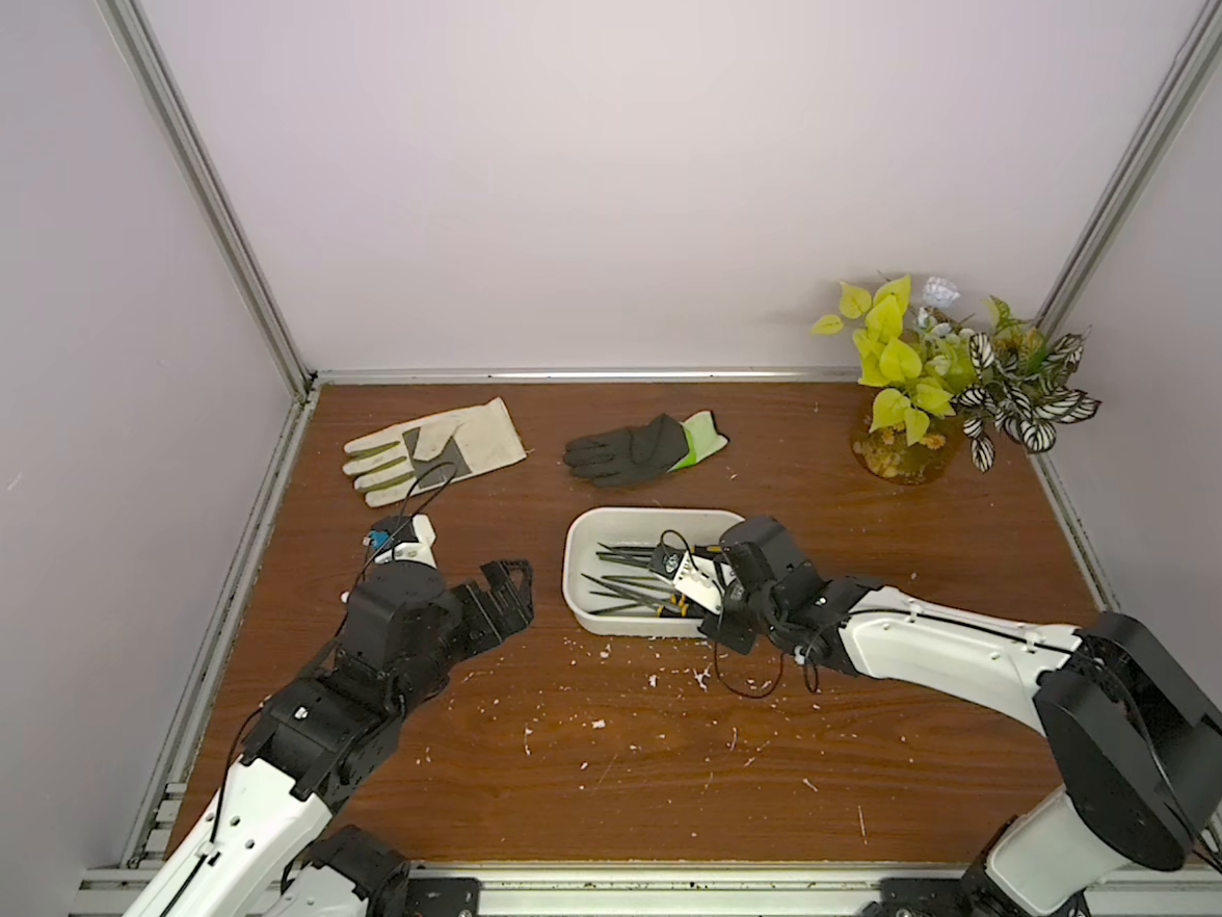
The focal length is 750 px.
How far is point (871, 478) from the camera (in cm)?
111.1
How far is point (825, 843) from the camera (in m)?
0.802
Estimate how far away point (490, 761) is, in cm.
85.3
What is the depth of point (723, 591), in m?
0.800
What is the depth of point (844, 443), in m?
1.157
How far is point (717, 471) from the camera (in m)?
1.125
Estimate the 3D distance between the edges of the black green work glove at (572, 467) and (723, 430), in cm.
24.4
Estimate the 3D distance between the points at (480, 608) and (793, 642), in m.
0.278
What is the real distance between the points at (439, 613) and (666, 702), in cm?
42.0
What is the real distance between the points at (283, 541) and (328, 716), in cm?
59.9
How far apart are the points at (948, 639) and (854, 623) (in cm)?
8.1
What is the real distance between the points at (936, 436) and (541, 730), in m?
0.642
